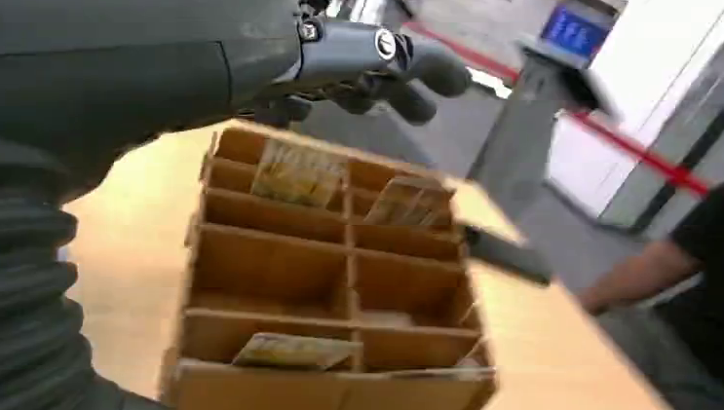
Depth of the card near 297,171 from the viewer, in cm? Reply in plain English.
I'd estimate 28.9 centimeters.
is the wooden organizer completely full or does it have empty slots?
it still has some empty slots.
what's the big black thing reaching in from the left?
a robot arm and hand
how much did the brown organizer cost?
i can't tell its price from the photo.
